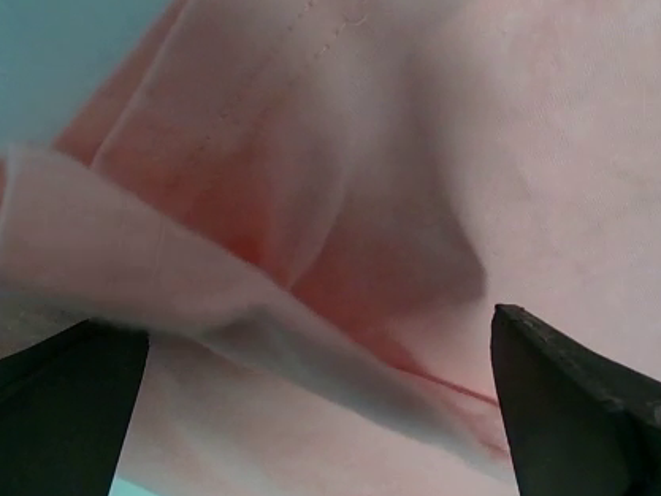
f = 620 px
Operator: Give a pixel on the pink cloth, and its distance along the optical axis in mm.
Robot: column 238, row 289, 132 mm
